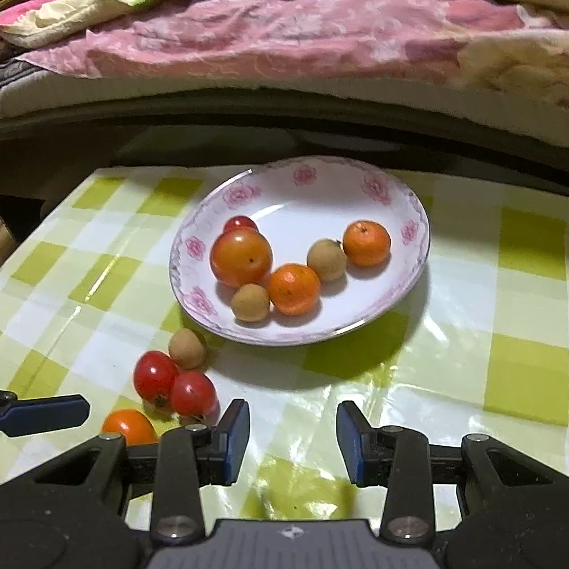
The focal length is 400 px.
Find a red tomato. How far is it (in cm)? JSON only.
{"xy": [193, 394], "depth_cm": 21.7}
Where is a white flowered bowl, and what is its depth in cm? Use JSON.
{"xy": [302, 200], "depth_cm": 31.7}
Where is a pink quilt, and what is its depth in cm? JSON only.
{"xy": [437, 33], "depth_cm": 20.6}
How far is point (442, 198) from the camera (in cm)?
28.8
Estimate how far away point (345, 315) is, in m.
0.25
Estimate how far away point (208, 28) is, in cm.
27.4
